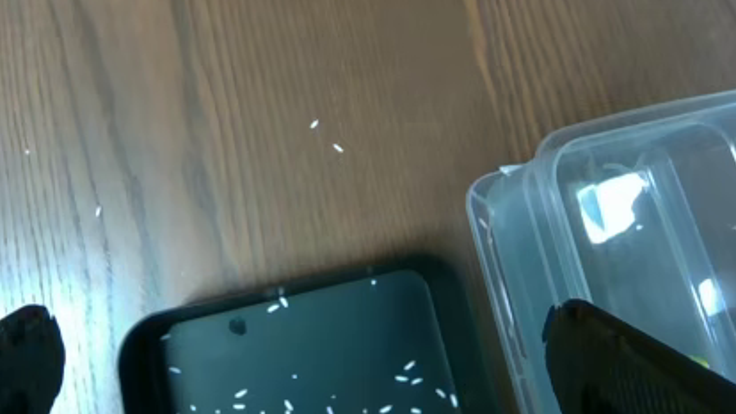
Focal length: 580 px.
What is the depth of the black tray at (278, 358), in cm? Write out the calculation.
Physical size ~ 20.6 cm
Edges: (121, 353), (480, 353)
Size in the image = 480 - 121 = 359 px
Distance = focal length * physical size / size in the image = 580 * 20.6 / 359 = 33.3 cm
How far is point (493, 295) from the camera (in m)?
0.343
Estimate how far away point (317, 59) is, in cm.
37.1
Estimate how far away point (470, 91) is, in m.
0.374
